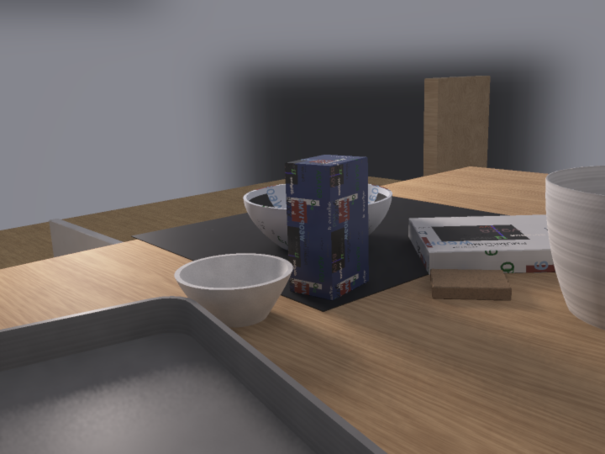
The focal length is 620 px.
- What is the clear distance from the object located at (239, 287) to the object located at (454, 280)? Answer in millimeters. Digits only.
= 108
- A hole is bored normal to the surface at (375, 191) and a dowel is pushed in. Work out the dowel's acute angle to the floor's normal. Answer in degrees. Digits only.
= 78
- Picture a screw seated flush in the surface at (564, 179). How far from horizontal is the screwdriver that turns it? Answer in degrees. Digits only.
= 1
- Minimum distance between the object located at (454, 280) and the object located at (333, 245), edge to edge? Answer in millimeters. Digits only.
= 50
